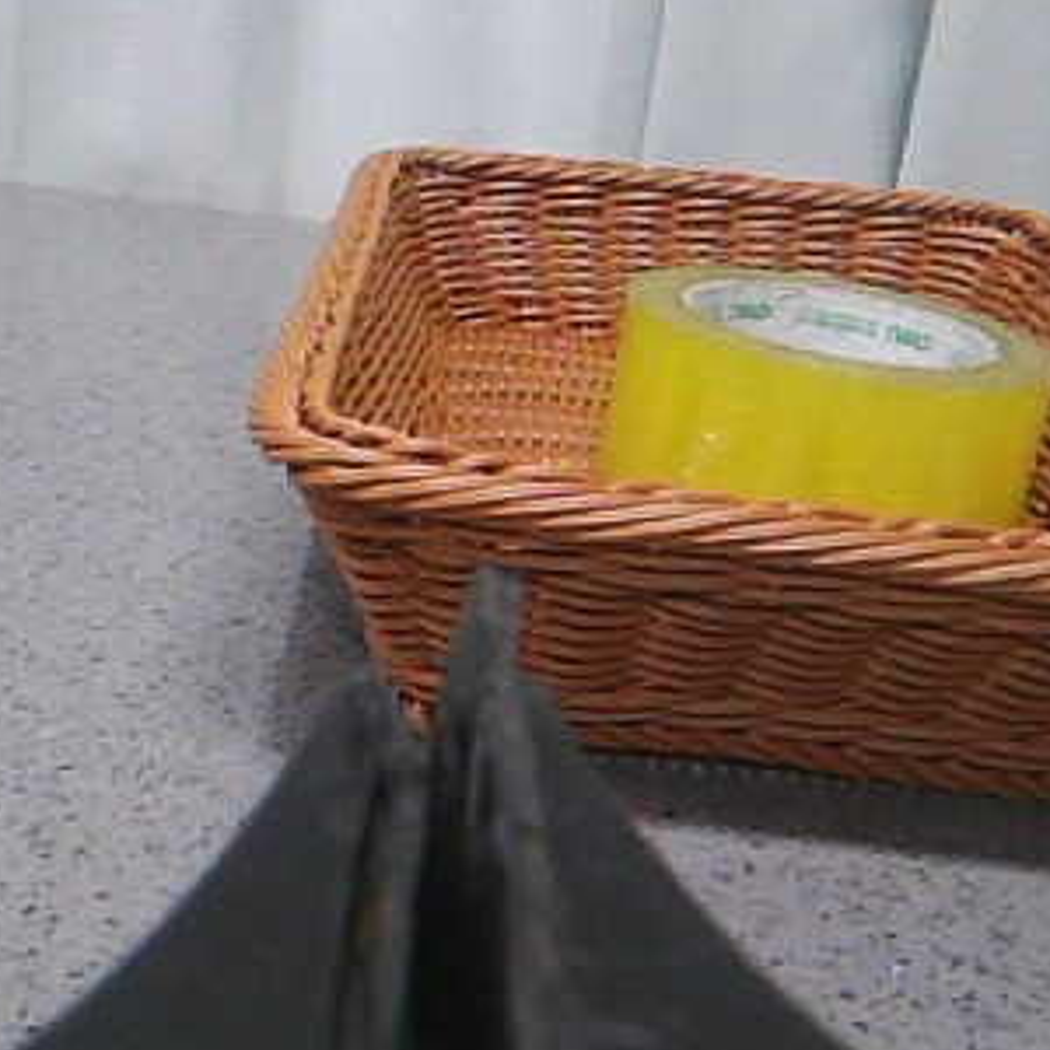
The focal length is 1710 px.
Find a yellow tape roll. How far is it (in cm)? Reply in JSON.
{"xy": [764, 383], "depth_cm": 40.3}
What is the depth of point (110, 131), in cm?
78.3
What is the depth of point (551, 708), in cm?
11.1
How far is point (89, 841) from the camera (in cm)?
29.8
